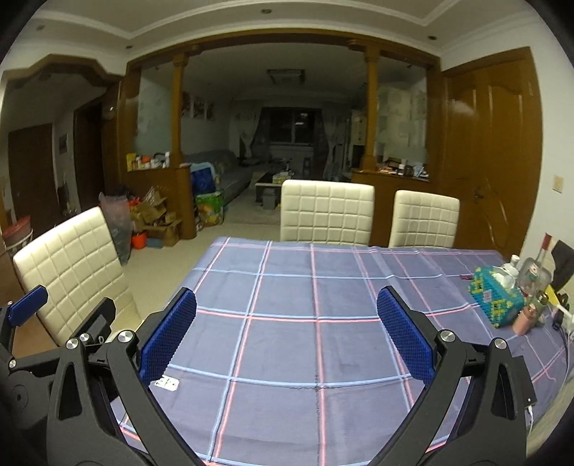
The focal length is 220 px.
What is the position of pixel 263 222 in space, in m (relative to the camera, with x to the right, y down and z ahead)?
(-0.313, -0.108, 3.076)

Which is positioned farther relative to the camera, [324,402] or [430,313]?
[430,313]

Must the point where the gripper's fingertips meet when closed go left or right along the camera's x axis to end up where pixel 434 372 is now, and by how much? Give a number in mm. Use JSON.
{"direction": "right", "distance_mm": 57}

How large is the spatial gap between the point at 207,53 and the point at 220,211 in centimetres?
234.0

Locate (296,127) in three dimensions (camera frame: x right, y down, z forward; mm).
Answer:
(245, -2379, 4779)

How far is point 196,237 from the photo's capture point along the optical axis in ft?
8.29

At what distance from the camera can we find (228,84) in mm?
3915

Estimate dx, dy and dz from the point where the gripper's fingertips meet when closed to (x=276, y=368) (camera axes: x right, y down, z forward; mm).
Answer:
(-20, 211, 211)

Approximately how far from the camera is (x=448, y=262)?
675 mm

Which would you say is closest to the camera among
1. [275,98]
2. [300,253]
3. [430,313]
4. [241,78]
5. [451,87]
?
[430,313]

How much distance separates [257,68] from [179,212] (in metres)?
2.79

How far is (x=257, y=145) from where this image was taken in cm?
495.7

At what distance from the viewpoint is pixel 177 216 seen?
2.34m

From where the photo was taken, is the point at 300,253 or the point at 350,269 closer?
the point at 350,269

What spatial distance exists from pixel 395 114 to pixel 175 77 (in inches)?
100.59

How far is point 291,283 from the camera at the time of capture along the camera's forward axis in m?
0.58

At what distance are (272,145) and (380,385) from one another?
17.035ft

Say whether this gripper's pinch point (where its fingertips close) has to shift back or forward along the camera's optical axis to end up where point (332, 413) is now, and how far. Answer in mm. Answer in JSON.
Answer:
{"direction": "forward", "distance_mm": 124}

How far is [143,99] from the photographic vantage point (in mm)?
2056

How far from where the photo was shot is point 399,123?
2.14 m

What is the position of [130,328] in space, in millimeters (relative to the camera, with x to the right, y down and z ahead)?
(-619, 393, 652)

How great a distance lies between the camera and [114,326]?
1.861ft

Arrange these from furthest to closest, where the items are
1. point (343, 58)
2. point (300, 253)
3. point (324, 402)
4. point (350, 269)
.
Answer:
point (343, 58) > point (300, 253) > point (350, 269) > point (324, 402)

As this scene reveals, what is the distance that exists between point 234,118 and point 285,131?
1.29 metres

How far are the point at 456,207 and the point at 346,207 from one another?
59.9 centimetres

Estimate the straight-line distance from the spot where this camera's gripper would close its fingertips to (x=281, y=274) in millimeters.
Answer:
499
